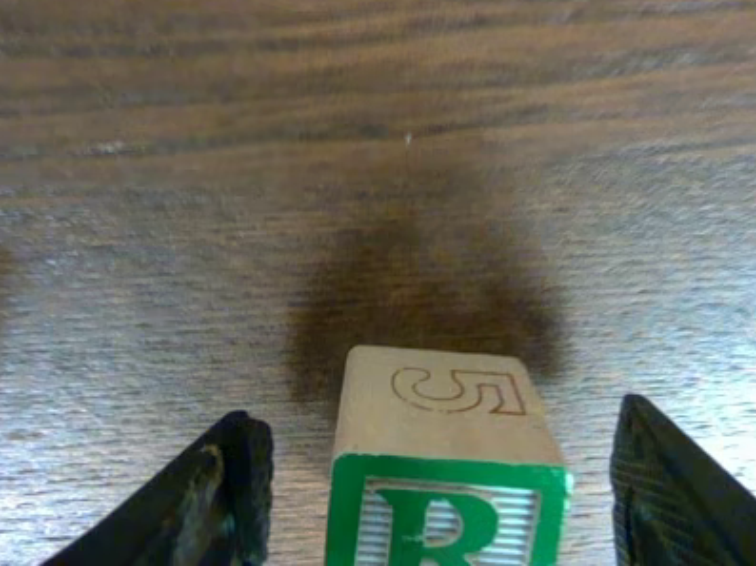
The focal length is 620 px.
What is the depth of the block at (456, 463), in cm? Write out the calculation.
True span ≈ 3.0 cm
Opposite edges: (333, 454), (567, 472)
Span in the image = √((567 − 333)² + (472 − 454)²) = 235 px
Distance = focal length × true span / span in the image = 620 × 3.0 / 235 = 7.9 cm
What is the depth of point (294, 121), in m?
0.099
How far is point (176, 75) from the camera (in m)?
0.097
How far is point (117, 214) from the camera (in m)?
0.101
